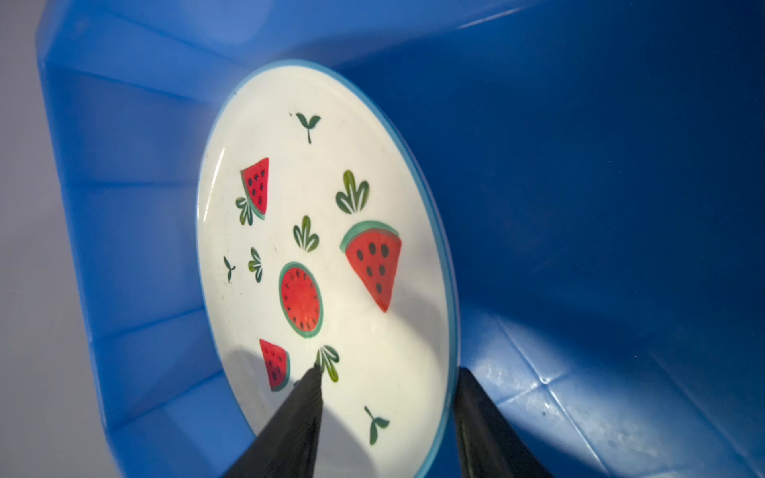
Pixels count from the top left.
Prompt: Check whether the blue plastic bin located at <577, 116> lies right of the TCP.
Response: yep

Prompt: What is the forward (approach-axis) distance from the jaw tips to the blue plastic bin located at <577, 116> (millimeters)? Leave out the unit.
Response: 35

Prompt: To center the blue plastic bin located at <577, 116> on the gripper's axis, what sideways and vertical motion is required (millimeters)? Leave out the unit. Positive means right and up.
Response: 66, 79

